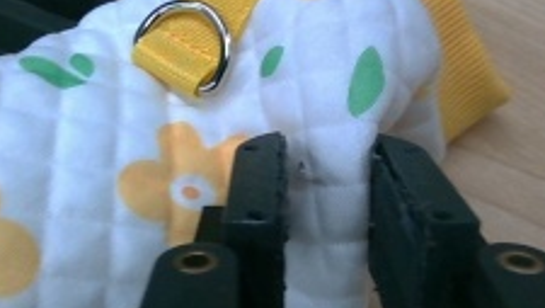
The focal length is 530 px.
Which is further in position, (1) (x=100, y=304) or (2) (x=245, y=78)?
(2) (x=245, y=78)

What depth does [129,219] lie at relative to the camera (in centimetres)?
9.6

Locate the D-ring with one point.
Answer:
(185, 40)

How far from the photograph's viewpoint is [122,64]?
11.5cm

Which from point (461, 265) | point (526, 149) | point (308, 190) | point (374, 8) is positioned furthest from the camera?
point (526, 149)

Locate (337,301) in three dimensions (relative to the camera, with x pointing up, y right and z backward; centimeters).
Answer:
(-2.6, 1.2, -9.3)

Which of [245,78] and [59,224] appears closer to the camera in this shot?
[59,224]

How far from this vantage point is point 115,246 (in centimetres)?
9.3

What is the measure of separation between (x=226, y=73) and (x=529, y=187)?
0.297ft

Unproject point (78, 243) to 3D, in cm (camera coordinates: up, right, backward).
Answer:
(-1.6, -3.4, -9.3)

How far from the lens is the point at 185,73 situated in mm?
111

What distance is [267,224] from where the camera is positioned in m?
0.069

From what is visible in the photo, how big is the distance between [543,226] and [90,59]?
12.0 cm

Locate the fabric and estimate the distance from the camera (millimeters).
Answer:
(13, 173), 94 millimeters

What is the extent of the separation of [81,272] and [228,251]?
33 mm

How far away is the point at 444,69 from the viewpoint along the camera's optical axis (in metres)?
0.138

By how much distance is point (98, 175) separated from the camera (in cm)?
9.9

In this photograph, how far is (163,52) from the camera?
114 mm
